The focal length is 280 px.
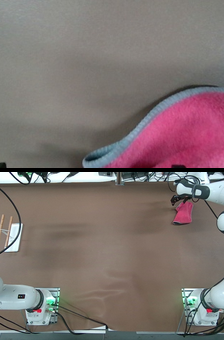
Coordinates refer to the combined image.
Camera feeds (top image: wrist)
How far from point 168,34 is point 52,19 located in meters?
0.078

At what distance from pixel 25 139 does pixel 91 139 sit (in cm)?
4.6

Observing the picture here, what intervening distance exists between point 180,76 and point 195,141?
0.146 ft

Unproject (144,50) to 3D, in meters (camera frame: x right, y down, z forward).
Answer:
(0.022, -0.023, 0.188)

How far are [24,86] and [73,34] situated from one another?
0.048 meters

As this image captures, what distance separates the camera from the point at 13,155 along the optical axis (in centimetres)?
19.8

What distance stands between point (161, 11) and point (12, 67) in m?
0.108

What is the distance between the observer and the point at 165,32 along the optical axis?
187 mm

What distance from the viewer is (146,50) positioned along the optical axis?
188 millimetres

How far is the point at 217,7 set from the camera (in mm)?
185

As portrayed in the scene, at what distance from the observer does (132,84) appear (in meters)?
0.192

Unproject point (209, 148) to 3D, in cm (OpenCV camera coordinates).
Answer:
(6.3, 4.2, 18.2)

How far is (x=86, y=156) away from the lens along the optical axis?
0.196 m

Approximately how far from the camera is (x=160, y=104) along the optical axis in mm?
194

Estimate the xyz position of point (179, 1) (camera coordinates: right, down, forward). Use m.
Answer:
(0.045, -0.055, 0.183)

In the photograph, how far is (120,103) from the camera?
194mm

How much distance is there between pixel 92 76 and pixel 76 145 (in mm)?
50

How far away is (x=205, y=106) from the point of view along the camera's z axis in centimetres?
18.5
